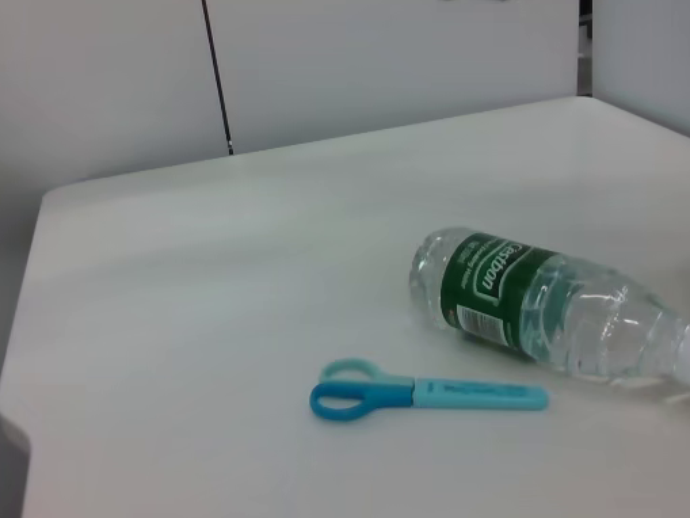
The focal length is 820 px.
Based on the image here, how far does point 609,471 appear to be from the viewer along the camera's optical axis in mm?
374

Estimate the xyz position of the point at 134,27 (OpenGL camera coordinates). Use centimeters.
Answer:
(-20.6, 22.7, -81.0)

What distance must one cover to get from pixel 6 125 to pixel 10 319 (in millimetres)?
205

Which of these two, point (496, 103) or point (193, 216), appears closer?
point (193, 216)

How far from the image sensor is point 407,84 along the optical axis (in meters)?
0.90

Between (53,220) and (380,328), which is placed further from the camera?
(53,220)

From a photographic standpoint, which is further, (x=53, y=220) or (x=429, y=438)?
(x=53, y=220)

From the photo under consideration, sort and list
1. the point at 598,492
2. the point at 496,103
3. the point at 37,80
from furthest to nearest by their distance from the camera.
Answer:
1. the point at 496,103
2. the point at 37,80
3. the point at 598,492

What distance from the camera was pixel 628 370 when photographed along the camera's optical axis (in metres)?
0.41

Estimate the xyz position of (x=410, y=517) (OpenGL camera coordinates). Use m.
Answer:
(0.028, -0.112, -0.361)

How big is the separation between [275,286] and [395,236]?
4.40 inches

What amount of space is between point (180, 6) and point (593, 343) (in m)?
0.57

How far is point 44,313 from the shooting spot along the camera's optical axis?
0.57 meters

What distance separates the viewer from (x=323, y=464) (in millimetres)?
398

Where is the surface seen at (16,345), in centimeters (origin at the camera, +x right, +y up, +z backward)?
(-21.3, -5.6, -54.1)

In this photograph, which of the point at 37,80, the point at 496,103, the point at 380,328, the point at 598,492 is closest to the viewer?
the point at 598,492

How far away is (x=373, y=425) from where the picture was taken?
1.386 ft

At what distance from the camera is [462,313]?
46.0 centimetres

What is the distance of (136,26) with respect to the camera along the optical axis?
0.81 metres

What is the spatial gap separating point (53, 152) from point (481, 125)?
44.5 centimetres

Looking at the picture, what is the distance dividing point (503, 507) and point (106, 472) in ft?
0.63

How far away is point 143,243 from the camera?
0.68 metres

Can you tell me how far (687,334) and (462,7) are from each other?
56.5 centimetres
